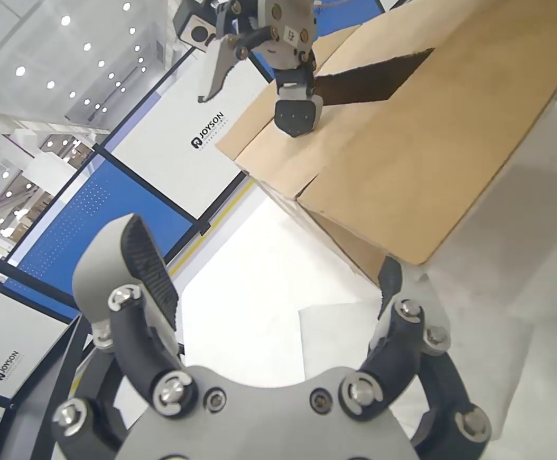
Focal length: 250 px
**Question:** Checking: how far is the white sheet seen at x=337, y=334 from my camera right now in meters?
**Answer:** 0.29 meters, roughly.

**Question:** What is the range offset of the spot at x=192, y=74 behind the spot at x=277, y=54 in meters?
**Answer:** It's 1.76 meters farther away.

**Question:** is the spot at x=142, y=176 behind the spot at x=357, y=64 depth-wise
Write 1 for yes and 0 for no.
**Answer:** 1

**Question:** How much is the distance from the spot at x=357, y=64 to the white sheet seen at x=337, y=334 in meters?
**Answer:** Close to 0.32 meters.

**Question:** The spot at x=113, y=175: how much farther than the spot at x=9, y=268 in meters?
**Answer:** It's 1.53 meters deeper.

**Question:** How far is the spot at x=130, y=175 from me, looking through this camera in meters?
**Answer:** I'd estimate 2.07 meters.

